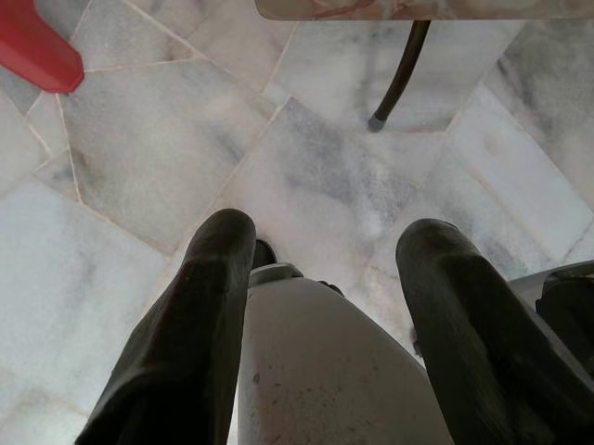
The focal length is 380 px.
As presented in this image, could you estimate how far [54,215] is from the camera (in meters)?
0.61

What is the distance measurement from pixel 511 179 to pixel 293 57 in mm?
445

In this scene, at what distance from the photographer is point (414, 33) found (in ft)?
1.60

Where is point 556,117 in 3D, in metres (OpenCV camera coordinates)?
(0.477, -0.194, 0.692)

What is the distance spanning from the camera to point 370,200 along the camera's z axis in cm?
65.2

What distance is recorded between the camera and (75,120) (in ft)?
2.01

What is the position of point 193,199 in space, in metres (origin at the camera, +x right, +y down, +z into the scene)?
(-0.171, -0.037, 0.624)

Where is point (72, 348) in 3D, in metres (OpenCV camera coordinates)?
(-0.361, 0.203, 0.608)

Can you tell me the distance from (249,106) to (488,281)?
614 millimetres

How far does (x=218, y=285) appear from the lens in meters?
0.07

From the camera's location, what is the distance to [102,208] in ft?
2.01

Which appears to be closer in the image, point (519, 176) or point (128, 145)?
point (128, 145)

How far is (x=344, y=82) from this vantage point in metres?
0.65

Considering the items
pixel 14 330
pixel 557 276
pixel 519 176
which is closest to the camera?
pixel 557 276

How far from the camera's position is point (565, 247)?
2.253ft

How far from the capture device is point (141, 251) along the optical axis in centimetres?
61.7

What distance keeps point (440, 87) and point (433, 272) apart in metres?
0.68

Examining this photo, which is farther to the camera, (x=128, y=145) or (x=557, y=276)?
(x=128, y=145)

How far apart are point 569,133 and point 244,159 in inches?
23.49

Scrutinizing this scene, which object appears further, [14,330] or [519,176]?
[519,176]

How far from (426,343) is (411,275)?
0.02 metres

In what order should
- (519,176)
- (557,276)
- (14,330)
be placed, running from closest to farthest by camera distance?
(557,276)
(14,330)
(519,176)

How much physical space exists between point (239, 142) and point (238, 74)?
0.11 meters
